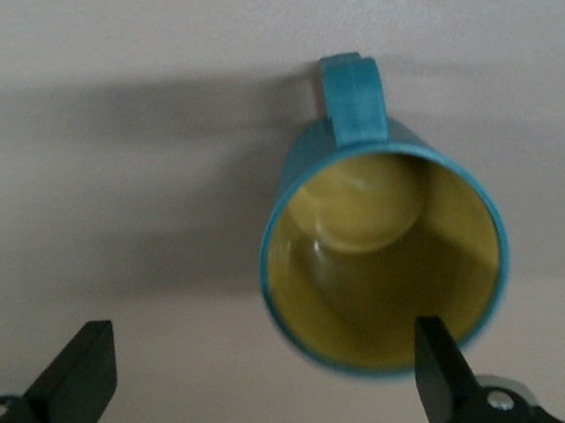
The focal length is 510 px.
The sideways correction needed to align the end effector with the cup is 52 mm right.
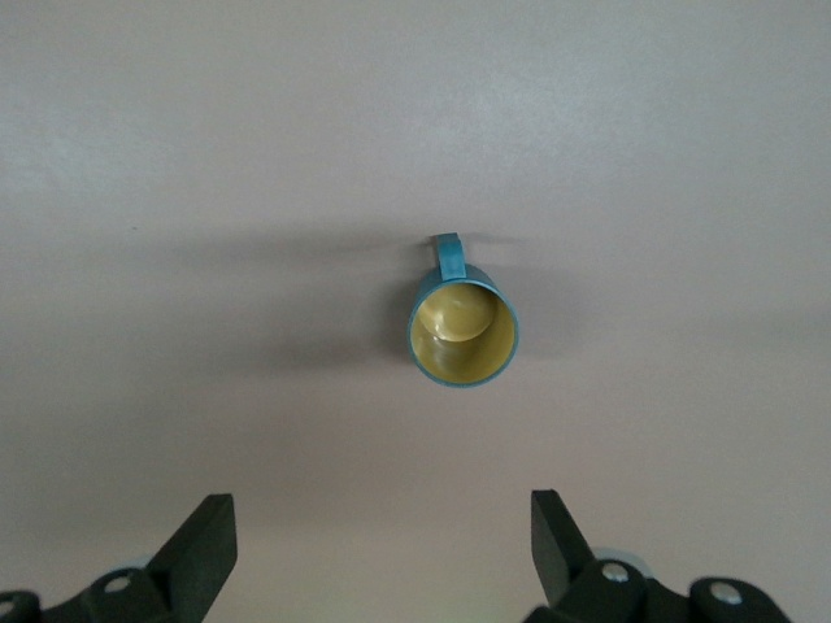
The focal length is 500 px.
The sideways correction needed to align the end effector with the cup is 54 mm right.
